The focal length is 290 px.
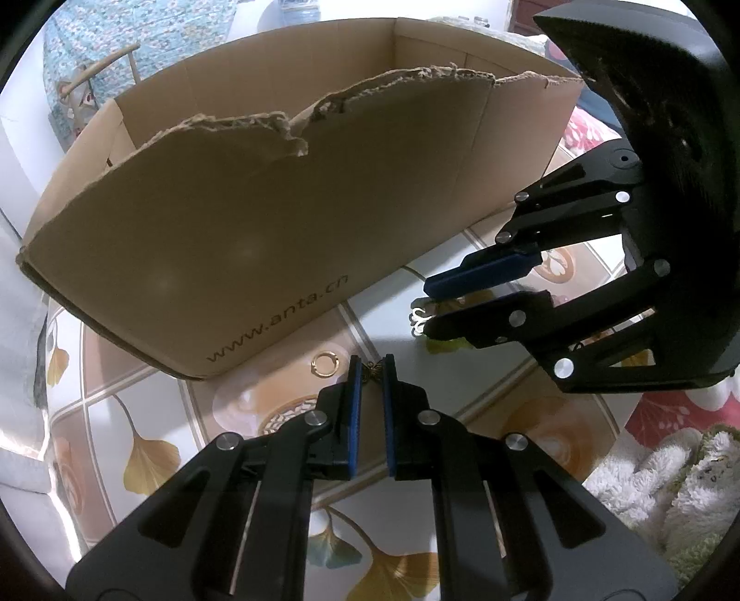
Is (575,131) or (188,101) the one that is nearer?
(188,101)

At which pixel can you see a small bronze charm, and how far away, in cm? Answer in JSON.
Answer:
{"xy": [373, 370], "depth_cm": 13.3}

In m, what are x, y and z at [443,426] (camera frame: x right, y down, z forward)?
(0.021, 0.039, 0.074)

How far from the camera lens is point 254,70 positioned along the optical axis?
182mm

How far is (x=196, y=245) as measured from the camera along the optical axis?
65 mm

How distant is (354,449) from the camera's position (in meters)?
0.07

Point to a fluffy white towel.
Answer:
(657, 472)

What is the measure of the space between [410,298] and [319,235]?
73 mm

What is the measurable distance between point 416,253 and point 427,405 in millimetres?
94

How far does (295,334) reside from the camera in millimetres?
141

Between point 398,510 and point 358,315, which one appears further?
point 358,315

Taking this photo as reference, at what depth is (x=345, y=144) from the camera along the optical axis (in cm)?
7.0

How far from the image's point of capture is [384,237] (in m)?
0.12

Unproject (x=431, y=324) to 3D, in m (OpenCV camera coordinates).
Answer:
(0.028, 0.014, 0.130)

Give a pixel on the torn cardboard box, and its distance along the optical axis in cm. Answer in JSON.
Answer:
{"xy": [278, 222], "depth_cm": 7.8}

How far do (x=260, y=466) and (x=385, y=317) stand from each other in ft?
0.33

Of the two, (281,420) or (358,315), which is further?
(358,315)

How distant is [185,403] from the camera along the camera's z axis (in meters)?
0.12

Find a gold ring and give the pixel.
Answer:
(326, 364)

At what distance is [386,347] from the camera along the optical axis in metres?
0.14

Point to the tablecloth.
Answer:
(139, 444)

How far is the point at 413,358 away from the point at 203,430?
0.11 m
